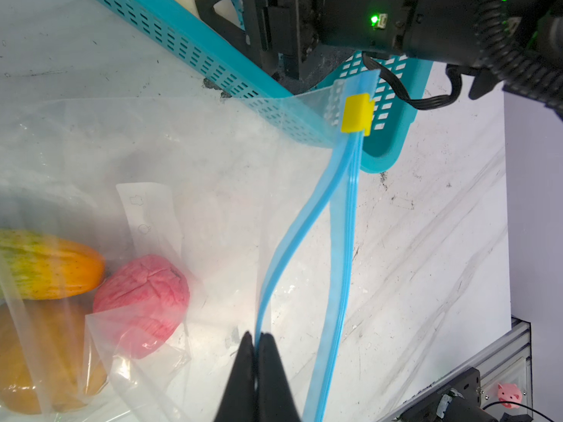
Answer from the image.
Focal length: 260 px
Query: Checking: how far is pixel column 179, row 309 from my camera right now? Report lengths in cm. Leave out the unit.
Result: 22.5
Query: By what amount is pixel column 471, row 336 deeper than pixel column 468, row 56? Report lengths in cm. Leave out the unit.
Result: 37.1
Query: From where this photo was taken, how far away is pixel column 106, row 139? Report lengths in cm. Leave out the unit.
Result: 20.8
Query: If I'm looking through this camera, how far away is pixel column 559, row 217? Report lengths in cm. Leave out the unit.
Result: 54.4
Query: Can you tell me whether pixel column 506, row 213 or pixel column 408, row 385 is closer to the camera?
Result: pixel column 408, row 385
